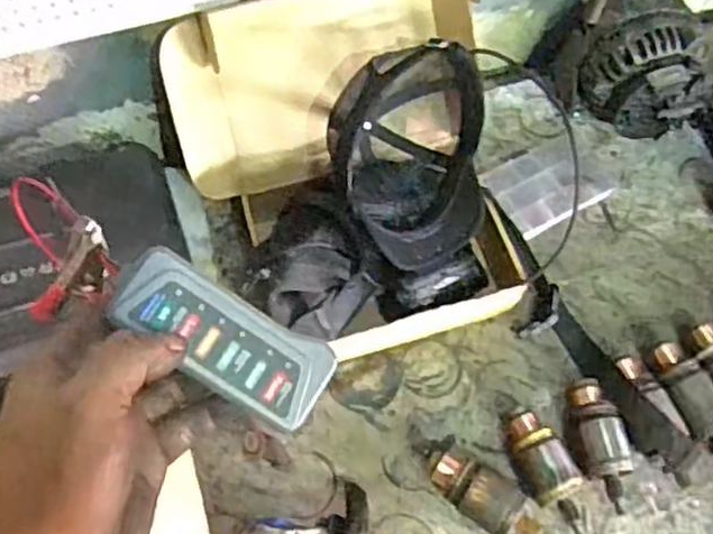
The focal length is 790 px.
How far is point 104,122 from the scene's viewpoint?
0.91 metres

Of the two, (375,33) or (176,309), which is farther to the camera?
(375,33)

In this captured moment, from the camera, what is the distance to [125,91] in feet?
2.90

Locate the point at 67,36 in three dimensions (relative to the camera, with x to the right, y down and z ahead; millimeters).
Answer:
(-277, -221, 755)

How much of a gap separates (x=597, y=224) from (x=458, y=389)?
0.29 meters

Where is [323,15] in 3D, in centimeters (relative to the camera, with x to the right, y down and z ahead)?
(-3.5, -26.8, 83.2)

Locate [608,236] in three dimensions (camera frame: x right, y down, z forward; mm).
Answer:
(311, -38, 965)

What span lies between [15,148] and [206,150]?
229 millimetres

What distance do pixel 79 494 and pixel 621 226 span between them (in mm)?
808

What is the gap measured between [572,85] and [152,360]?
0.80 meters

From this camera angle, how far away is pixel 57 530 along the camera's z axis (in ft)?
1.01

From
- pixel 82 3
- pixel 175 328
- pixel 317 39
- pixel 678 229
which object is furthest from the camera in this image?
pixel 678 229

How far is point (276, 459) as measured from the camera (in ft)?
2.66

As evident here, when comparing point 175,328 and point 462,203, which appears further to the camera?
point 462,203

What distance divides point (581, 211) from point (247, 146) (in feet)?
1.37

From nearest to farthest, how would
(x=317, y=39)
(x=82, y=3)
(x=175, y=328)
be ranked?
(x=175, y=328)
(x=82, y=3)
(x=317, y=39)

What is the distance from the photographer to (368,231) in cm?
81.9

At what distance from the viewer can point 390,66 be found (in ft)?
2.63

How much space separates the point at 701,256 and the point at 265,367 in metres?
0.74

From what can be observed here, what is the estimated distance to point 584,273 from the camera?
935mm

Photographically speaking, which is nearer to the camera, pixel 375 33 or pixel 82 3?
pixel 82 3

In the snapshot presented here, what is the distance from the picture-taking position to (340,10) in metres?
0.84

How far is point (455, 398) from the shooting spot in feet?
2.81
